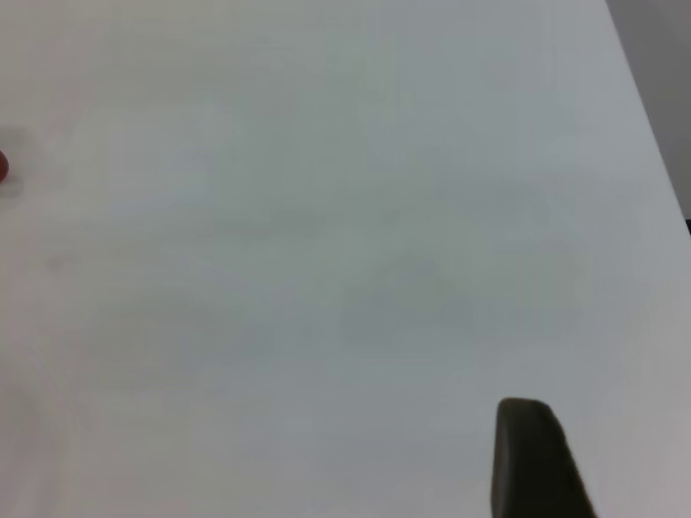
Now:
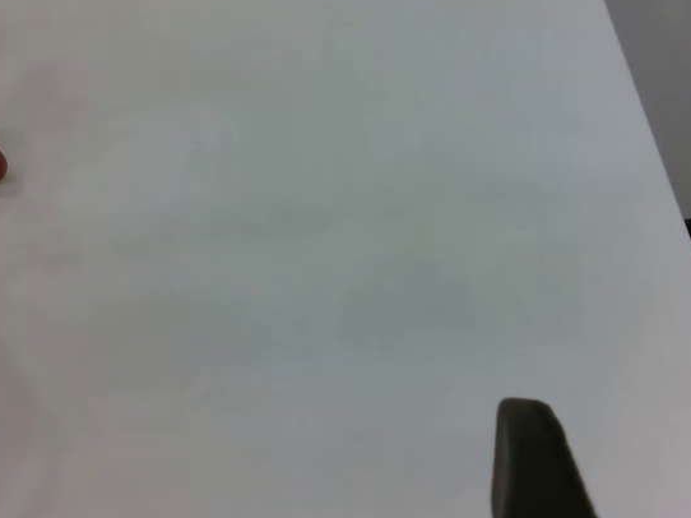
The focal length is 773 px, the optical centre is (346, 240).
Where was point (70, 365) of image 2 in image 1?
[70, 365]
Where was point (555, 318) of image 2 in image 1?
[554, 318]
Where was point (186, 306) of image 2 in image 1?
[186, 307]
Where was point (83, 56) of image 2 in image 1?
[83, 57]
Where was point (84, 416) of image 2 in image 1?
[84, 416]
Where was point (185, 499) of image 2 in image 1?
[185, 499]
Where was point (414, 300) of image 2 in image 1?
[414, 300]
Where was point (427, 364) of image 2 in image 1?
[427, 364]
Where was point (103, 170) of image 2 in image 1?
[104, 170]
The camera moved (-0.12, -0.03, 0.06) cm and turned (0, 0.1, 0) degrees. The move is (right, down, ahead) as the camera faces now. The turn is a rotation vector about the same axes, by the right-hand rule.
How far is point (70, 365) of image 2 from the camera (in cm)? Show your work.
Match in image 1: (70, 365)
Lens distortion: small
Without the rotation = (70, 365) rotated by (0, -0.1, 0) degrees = (68, 365)
Disparity in x = 68 - 70 = -2 px, too small to triangulate
Depth ~ 49.3 cm
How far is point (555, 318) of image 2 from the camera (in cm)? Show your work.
Match in image 1: (554, 318)
Lens distortion: small
Without the rotation = (554, 318) rotated by (0, -0.1, 0) degrees = (553, 318)
Disparity in x = 553 - 555 = -2 px, too small to triangulate
Depth ~ 50.8 cm
